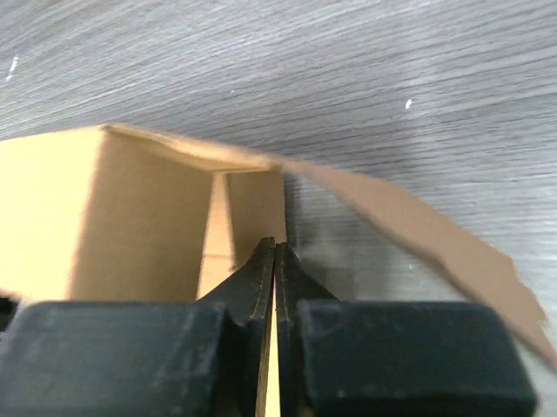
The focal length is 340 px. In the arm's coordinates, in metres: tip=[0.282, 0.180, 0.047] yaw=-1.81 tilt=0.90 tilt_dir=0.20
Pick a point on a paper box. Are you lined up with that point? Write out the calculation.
Paper box: pixel (107, 206)
Where the gripper would land if it went straight down: (273, 249)
Gap right in the image ≈ -0.009 m
Gap up in the image ≈ 0.024 m
Image right, in the arm's axes = (cos(yaw), sin(yaw)) = (cos(-1.81), sin(-1.81)) = (-0.237, -0.972)
Image up, in the arm's axes = (-sin(yaw), cos(yaw)) = (0.972, -0.237)
Move = gap right × image right + gap up × image up = -0.009 × (-0.237, -0.972) + 0.024 × (0.972, -0.237) = (0.025, 0.003) m
Goal = tip + move = (0.282, 0.180) + (0.025, 0.003) = (0.307, 0.183) m
Distance to move = √(0.025² + 0.003²) = 0.025 m
Lined up (within 0.02 m)? 0.025 ≥ 0.02, so no
